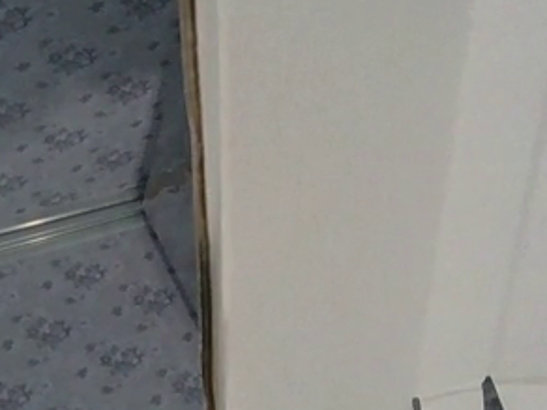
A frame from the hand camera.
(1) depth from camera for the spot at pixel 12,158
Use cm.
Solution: 75.0 cm
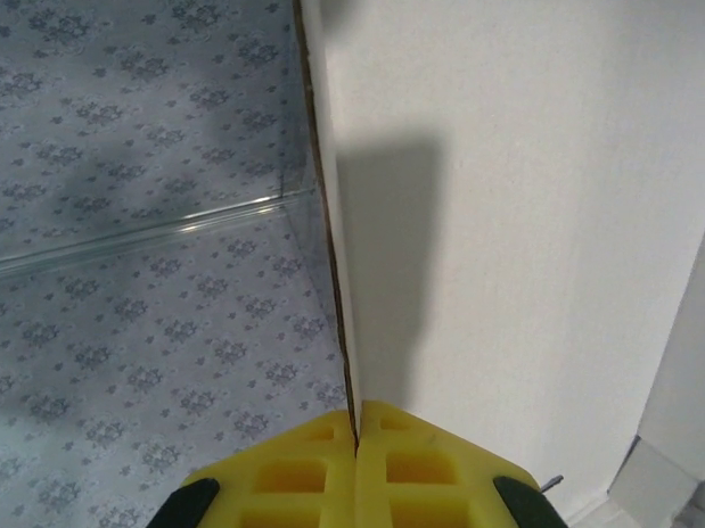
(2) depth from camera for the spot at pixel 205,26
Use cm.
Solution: 47.9 cm
